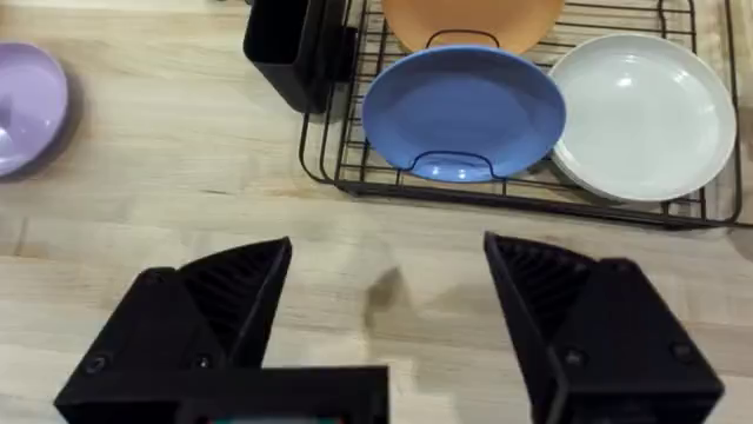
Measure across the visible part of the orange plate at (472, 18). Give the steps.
Actual span ≈ 16.6 cm
Edge pixels: (388, 27), (553, 27)
Span in the image = 553 - 388 = 165 px
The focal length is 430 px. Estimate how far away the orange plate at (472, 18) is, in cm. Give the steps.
Depth = focal length · actual span / span in the image = 430 · 16.6 / 165 = 43.3 cm
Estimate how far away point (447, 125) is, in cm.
40.5
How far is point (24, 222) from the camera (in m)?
0.49
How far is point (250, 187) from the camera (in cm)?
47.8
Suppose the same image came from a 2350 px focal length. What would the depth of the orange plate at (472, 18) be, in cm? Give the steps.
Depth = focal length · actual span / span in the image = 2350 · 16.6 / 165 = 236.4 cm
